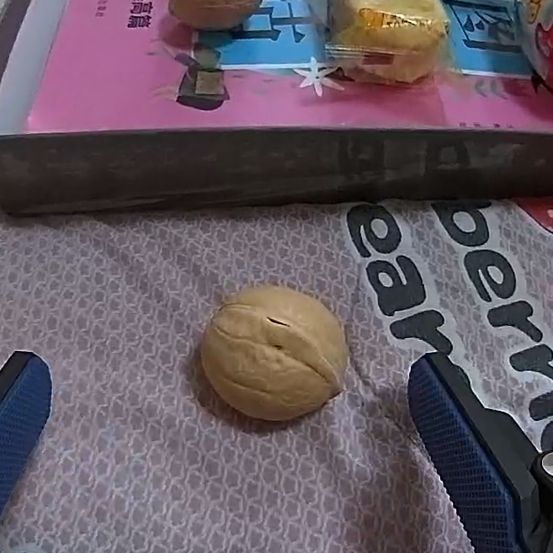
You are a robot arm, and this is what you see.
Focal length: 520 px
1. Which side of the yellow snack pack at column 385, row 3 is the midpoint between the yellow snack pack at column 385, row 3 and the loose walnut at column 274, row 364, left or right?
left
2. Suppose the loose walnut at column 274, row 364 and the yellow snack pack at column 385, row 3 were shifted, keeping their distances from the camera, so it looked straight through both. Which would be in front, the yellow snack pack at column 385, row 3 or the loose walnut at column 274, row 364?
the loose walnut
3. If the picture were mirrored top-to-bottom, would the yellow snack pack at column 385, row 3 then sit nearer the top edge than the loose walnut at column 274, row 364?
no
4. To keep the yellow snack pack at column 385, row 3 in the shot while discarding one half, left or right, which half goes?
left
5. If the yellow snack pack at column 385, row 3 and the loose walnut at column 274, row 364 swapped places, would the yellow snack pack at column 385, row 3 look bigger to the camera afterward?
yes
